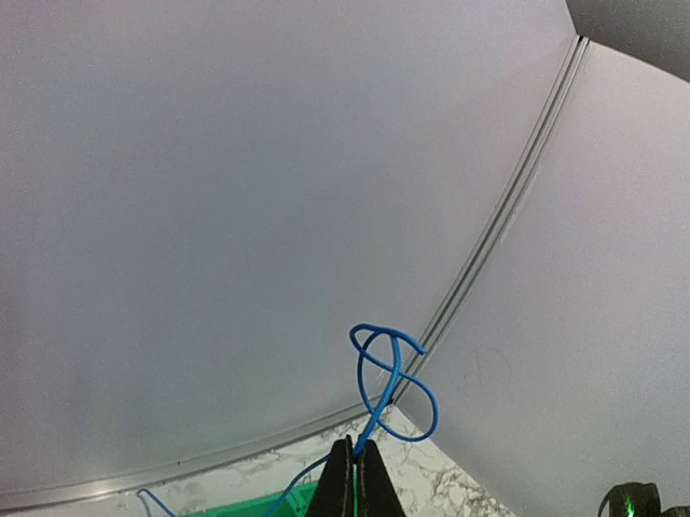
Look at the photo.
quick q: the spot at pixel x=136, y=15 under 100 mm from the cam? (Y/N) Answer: N
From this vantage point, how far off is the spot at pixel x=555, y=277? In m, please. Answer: It's 0.642 m away.
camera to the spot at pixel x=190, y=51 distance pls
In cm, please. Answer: I'd say 21.5 cm.
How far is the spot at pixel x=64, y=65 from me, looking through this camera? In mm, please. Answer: About 161 mm.
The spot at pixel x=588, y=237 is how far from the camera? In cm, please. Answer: About 60.0 cm from the camera.
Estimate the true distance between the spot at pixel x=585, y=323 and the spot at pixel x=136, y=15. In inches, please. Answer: Estimated: 30.8 in.
